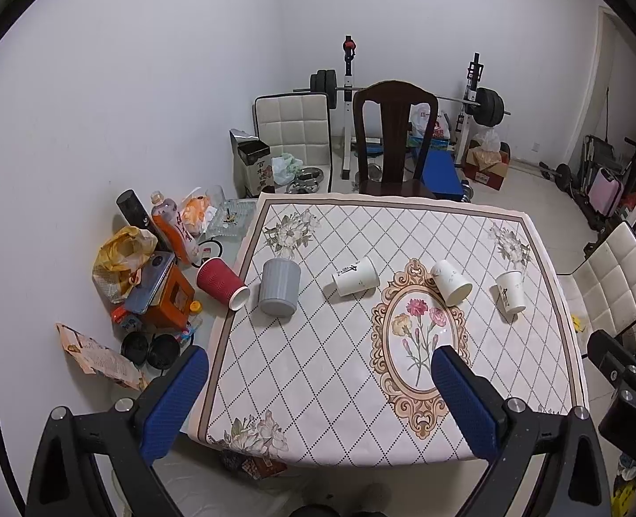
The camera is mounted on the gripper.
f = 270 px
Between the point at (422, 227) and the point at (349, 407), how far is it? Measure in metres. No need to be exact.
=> 0.50
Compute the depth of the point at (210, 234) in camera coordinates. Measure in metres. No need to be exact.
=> 0.74
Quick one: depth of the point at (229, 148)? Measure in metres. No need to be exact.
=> 1.12
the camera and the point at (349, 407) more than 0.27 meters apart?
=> yep
